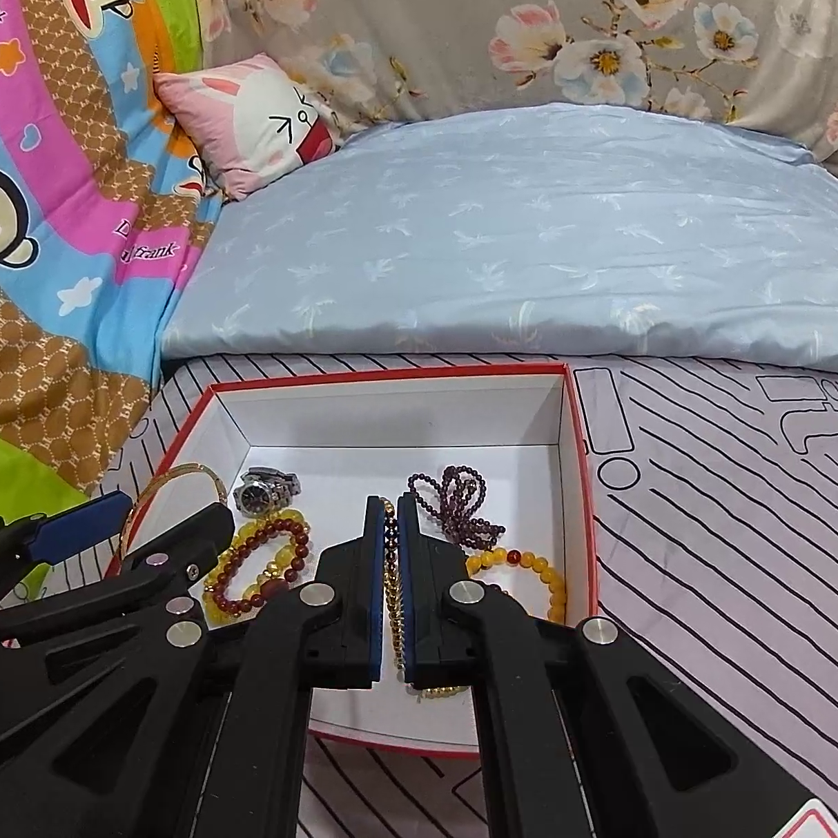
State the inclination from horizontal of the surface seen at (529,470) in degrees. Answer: 1
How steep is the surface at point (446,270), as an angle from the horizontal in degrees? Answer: 1
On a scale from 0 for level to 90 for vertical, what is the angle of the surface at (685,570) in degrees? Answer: 0
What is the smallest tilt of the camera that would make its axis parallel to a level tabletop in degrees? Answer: 47
